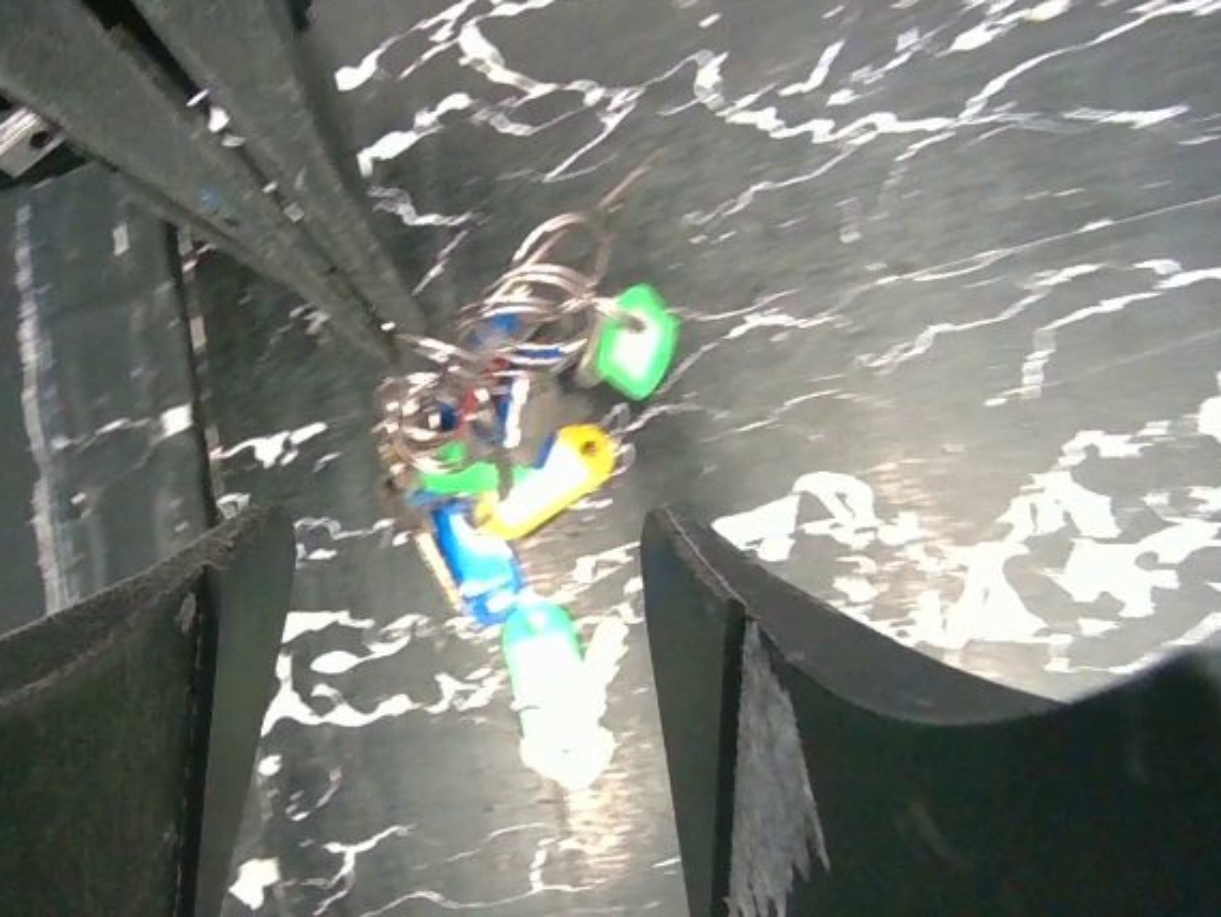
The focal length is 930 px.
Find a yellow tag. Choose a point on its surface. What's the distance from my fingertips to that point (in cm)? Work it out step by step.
Where the fingertips would meet: pixel (462, 522), depth ~ 14.9 cm
Yellow tag: pixel (581, 457), depth ~ 29.4 cm
Forward = object depth - fingertip depth = 29.4 - 14.9 = 14.5 cm
Right of the fingertips ~ 3.0 cm
Down from the fingertips ~ -0.3 cm
Total distance = sqrt(forward**2 + right**2 + down**2) = sqrt(14.5**2 + 3.0**2 + (-0.3)**2) = 14.8 cm
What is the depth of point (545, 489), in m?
0.291
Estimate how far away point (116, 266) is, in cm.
36.5
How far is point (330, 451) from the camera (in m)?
0.327
